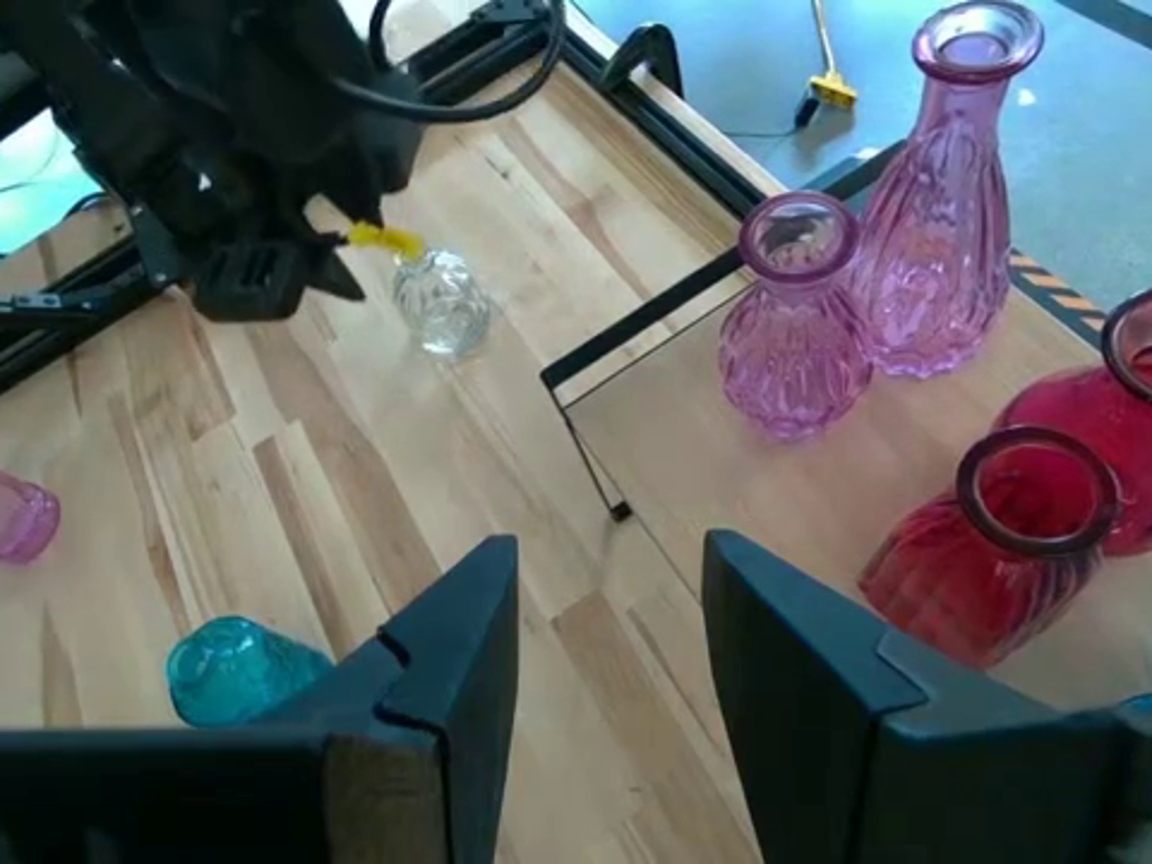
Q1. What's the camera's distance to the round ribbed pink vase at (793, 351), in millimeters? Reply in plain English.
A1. The depth is 295 mm.

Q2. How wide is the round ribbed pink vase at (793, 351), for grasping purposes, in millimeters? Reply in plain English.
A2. 50 mm wide.

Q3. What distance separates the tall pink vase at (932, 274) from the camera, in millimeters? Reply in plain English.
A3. About 294 mm from the camera.

